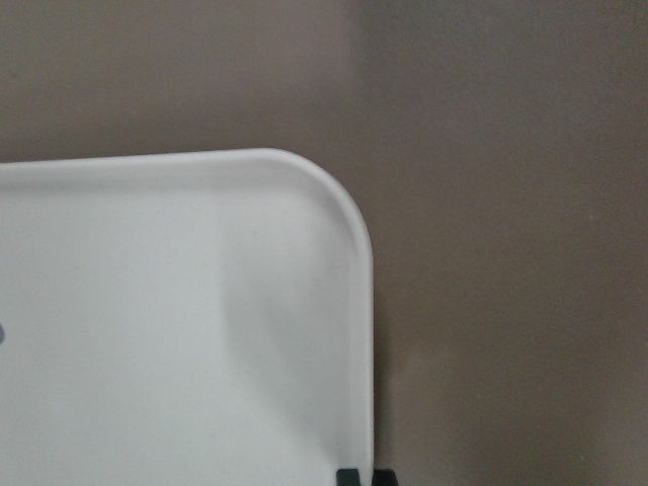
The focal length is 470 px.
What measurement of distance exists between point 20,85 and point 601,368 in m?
0.348

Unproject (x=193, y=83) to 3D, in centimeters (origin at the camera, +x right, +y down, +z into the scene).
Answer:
(-7.0, -8.4, 25.0)

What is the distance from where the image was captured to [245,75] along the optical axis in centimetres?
24.2

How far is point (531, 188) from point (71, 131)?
9.95 inches

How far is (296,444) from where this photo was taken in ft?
0.701

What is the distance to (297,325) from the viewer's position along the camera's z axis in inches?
8.43

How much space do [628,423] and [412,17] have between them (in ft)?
0.672

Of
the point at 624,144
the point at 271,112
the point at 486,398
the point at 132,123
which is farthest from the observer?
the point at 132,123

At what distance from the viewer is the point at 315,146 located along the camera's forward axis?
23.4cm

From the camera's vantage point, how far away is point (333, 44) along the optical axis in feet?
0.746

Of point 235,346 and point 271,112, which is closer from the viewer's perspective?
point 235,346

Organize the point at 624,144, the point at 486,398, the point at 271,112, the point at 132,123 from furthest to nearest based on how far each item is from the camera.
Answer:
the point at 132,123 → the point at 271,112 → the point at 486,398 → the point at 624,144

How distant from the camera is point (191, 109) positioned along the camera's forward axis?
0.826 ft

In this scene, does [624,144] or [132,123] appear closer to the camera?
[624,144]

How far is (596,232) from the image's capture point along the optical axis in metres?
0.201

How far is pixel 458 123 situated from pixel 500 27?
0.145 ft

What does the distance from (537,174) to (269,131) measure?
12.9 centimetres

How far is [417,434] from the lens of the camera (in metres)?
0.227

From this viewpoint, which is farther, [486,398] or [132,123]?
[132,123]

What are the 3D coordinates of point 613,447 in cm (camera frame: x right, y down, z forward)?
(12.6, 9.0, 20.5)

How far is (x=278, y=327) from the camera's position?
0.215 metres

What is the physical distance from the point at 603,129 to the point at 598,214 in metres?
0.036

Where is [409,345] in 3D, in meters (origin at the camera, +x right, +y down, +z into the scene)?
(0.041, 0.050, 0.226)
